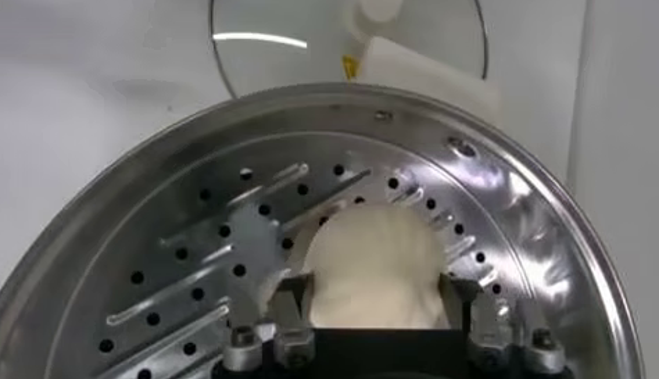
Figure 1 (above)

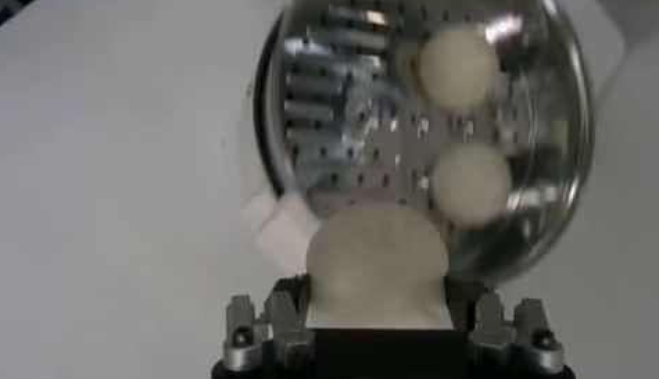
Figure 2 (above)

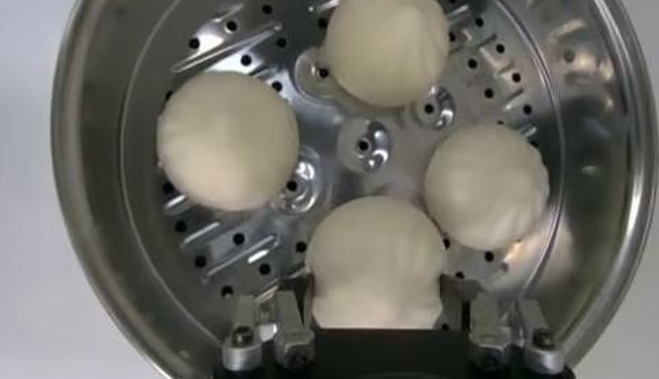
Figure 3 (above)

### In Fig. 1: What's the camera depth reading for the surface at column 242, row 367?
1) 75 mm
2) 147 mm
2

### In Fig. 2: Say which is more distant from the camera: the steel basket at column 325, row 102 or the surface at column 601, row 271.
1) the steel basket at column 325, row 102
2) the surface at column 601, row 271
2

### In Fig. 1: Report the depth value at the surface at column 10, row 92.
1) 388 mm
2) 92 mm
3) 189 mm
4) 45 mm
1

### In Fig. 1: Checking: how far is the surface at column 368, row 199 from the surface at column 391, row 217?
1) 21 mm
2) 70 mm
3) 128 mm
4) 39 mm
4

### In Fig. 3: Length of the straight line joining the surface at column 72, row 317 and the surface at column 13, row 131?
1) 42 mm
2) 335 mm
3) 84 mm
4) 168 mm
4

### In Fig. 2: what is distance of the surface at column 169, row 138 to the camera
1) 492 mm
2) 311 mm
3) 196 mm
1

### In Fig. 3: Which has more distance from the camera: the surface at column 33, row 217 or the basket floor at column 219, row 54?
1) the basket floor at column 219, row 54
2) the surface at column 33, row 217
2

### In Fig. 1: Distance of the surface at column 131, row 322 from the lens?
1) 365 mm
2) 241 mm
2

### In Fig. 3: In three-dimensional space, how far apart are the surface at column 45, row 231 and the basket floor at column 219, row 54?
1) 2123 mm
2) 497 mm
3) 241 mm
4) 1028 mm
3

